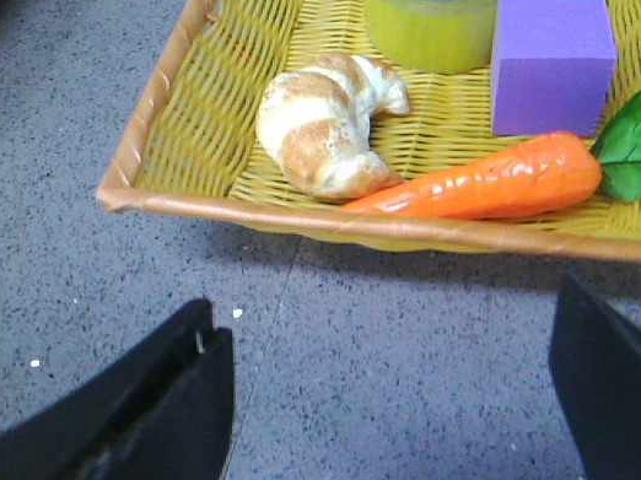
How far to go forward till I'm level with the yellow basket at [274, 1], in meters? 0.340 m
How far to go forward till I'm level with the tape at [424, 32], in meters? 0.285 m
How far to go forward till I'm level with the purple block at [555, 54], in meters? 0.223 m
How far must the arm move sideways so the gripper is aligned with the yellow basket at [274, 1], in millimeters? Left: 76 mm
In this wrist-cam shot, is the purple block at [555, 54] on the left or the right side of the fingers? Right
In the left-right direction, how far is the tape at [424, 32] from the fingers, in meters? Right: 0.025 m
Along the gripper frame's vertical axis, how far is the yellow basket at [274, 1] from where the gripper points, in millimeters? Up: 34 mm
